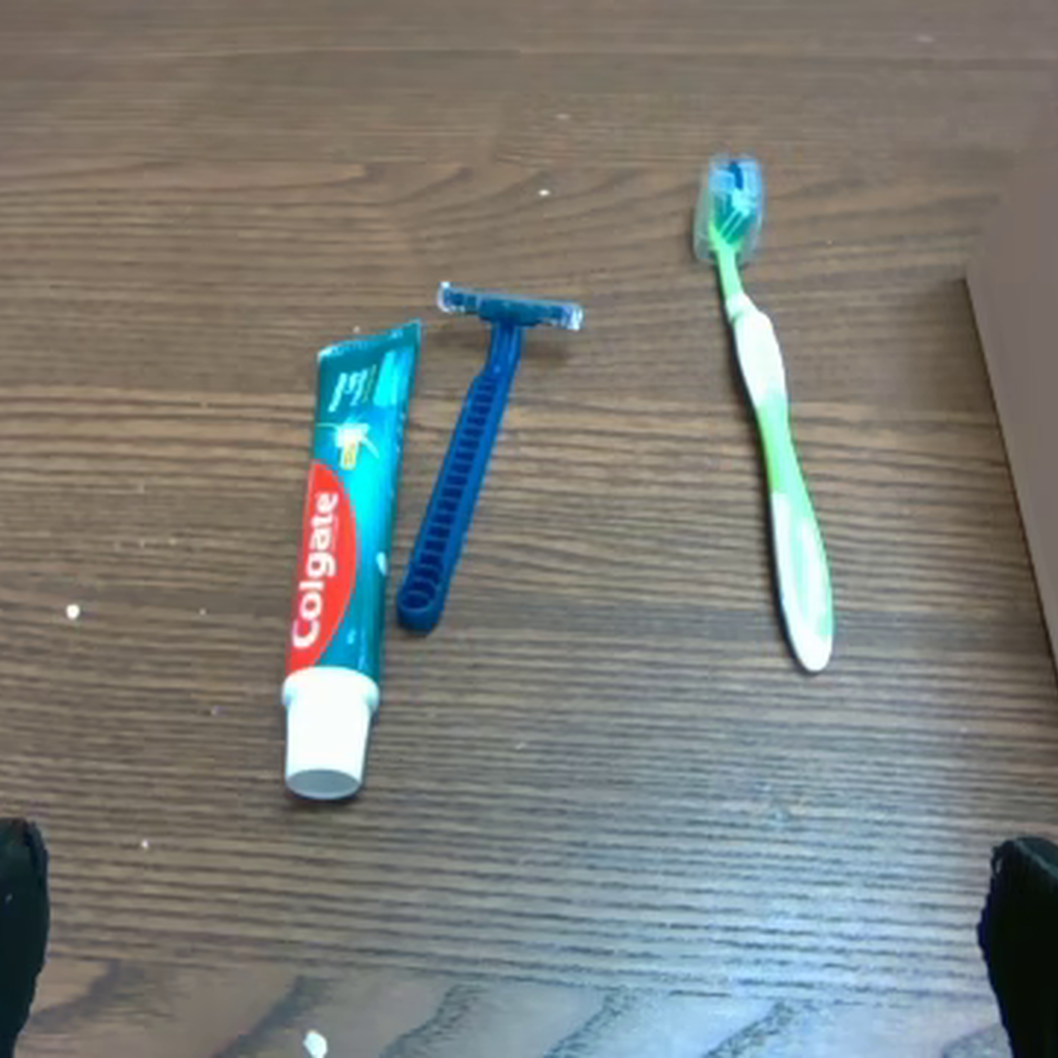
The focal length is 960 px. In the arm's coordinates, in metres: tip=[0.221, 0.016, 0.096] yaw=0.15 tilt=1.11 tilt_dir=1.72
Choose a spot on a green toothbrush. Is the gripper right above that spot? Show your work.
Green toothbrush: pixel (727, 236)
Where the gripper would land: (518, 1049)
Gap right in the picture ≈ 0.065 m
Gap up in the picture ≈ 0.234 m
Picture right, in the arm's axes = (cos(yaw), sin(yaw)) = (cos(0.15), sin(0.15)) = (0.989, 0.149)
Picture up, in the arm's axes = (-sin(yaw), cos(yaw)) = (-0.149, 0.989)
Move = gap right × picture right + gap up × picture up = 0.065 × (0.989, 0.149) + 0.234 × (-0.149, 0.989) = (0.029, 0.241) m
Target = tip + move = (0.221, 0.016) + (0.029, 0.241) = (0.250, 0.257) m
Distance to move = √(0.029² + 0.241²) = 0.243 m
Lined up (within 0.02 m)? 0.243 ≥ 0.02, so no
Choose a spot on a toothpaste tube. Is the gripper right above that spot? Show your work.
Toothpaste tube: pixel (365, 368)
Where the gripper would land: (518, 1049)
Gap right in the picture ≈ -0.045 m
Gap up in the picture ≈ 0.167 m
Picture right, in the arm's axes = (cos(yaw), sin(yaw)) = (cos(0.15), sin(0.15)) = (0.989, 0.149)
Picture up, in the arm's axes = (-sin(yaw), cos(yaw)) = (-0.149, 0.989)
Move = gap right × picture right + gap up × picture up = -0.045 × (0.989, 0.149) + 0.167 × (-0.149, 0.989) = (-0.069, 0.158) m
Target = tip + move = (0.221, 0.016) + (-0.069, 0.158) = (0.152, 0.174) m
Distance to move = √((-0.069)² + 0.158²) = 0.172 m
Lined up (within 0.02 m)? 0.172 ≥ 0.02, so no
